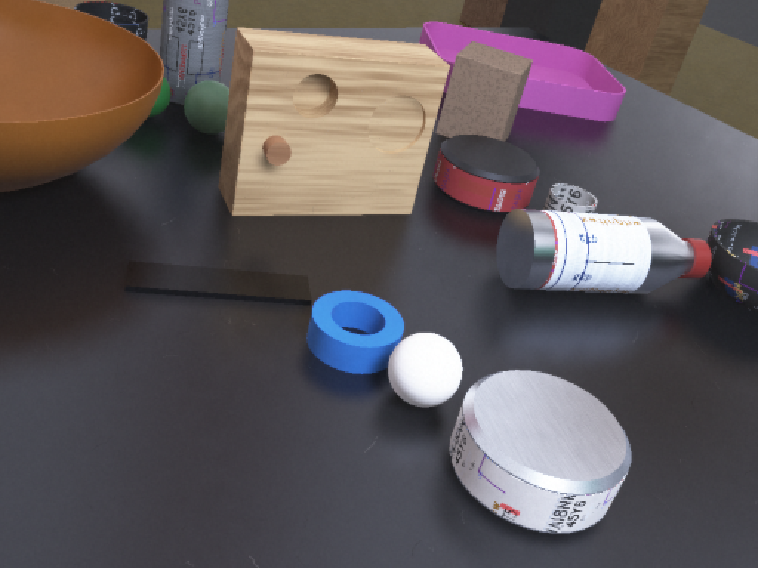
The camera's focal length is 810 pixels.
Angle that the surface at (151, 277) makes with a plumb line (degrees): 90°
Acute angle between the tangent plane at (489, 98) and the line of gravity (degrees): 0°
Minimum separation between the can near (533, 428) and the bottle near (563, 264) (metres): 0.115 m
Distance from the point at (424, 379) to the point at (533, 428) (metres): 0.061 m
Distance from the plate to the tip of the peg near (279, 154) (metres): 0.011 m
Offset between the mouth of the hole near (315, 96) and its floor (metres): 0.015 m
